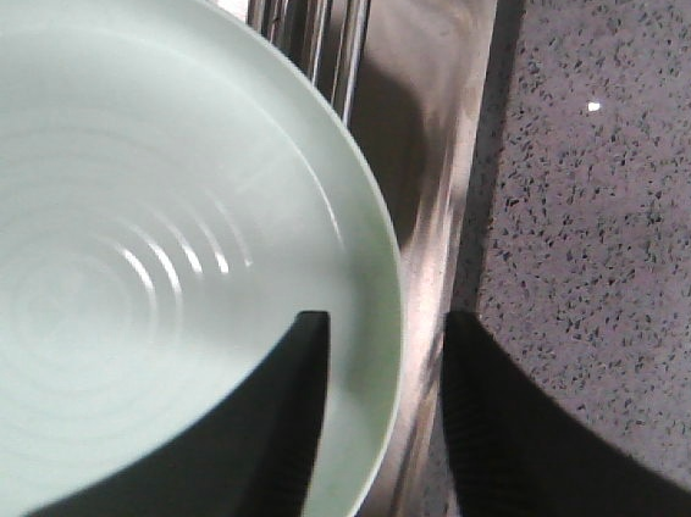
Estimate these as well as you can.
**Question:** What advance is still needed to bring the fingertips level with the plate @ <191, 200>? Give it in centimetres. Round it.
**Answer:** About 6 cm

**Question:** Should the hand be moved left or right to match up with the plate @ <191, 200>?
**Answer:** Left

